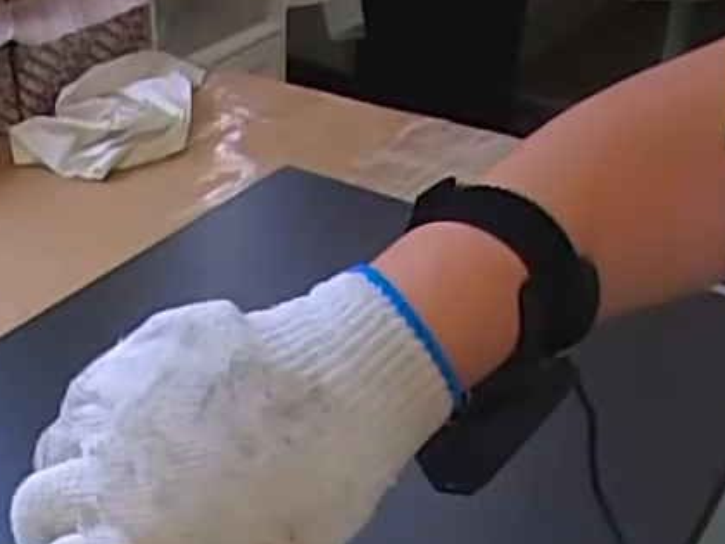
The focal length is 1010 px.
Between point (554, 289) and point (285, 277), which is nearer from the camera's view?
point (554, 289)

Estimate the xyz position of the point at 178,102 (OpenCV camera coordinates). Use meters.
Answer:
(-0.247, -0.222, 1.306)

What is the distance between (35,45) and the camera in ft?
4.21

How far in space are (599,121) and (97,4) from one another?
119.1 centimetres

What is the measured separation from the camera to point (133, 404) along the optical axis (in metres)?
0.30

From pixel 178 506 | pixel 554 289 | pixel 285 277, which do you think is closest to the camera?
pixel 178 506

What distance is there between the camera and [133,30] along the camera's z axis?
1411 mm

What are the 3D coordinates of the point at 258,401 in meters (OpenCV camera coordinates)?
(-0.032, 0.038, 0.292)

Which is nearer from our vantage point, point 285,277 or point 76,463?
point 76,463

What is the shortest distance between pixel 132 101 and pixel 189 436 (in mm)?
1049

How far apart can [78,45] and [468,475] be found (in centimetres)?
111.7

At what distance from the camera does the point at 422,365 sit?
0.31m

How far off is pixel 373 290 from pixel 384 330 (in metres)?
0.02

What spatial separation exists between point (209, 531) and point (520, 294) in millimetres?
124

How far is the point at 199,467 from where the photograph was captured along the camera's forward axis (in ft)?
0.94

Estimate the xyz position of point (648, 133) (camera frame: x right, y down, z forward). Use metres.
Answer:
(0.096, -0.048, 0.373)

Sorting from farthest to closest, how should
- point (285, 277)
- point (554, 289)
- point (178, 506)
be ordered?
point (285, 277) > point (554, 289) > point (178, 506)

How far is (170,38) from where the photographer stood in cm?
207.0

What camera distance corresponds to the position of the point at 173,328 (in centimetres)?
31.3

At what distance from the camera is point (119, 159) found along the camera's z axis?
3.883ft

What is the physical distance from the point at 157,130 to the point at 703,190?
944 mm

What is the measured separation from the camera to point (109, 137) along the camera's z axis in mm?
1196

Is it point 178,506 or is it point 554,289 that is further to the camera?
point 554,289
